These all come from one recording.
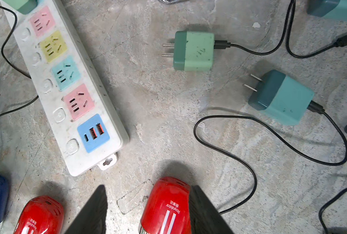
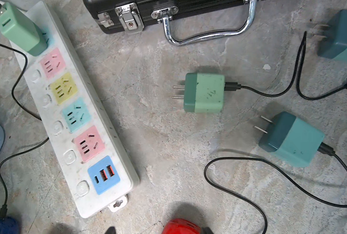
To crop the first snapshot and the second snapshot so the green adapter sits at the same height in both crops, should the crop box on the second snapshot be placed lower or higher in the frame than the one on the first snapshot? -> lower
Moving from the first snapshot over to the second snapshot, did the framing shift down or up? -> up
